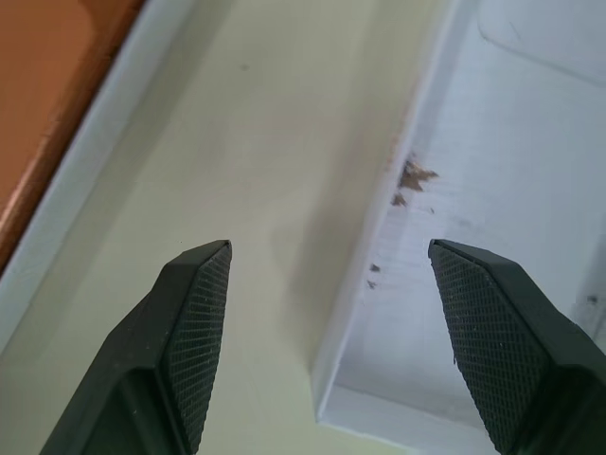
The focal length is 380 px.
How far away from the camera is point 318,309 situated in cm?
14.2

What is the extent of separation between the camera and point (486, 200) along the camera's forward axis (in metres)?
0.142

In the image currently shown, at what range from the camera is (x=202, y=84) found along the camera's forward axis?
0.135 meters

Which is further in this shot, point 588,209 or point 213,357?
point 588,209

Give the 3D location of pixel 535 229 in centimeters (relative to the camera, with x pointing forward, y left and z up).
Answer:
(14.4, -9.2, -0.1)

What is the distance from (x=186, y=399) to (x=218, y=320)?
0.98 inches

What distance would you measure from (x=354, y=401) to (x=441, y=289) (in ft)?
0.224

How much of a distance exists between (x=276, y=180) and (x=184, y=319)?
8.1 centimetres

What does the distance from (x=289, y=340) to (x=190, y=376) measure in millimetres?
76

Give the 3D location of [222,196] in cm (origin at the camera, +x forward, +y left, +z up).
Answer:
(13.8, 2.8, 1.1)

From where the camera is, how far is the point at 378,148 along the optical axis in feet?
0.460

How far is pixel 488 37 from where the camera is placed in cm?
13.7

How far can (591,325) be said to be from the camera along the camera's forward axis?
13.9cm

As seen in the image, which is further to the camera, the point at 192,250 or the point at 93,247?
the point at 93,247

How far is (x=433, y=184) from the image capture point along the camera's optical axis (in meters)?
0.140

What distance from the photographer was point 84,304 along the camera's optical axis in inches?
5.29

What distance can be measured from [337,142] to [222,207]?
1.93 inches

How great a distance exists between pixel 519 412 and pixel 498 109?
0.114m

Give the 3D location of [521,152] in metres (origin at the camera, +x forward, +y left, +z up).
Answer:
(0.141, -0.085, 0.029)

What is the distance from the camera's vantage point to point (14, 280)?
0.120 metres
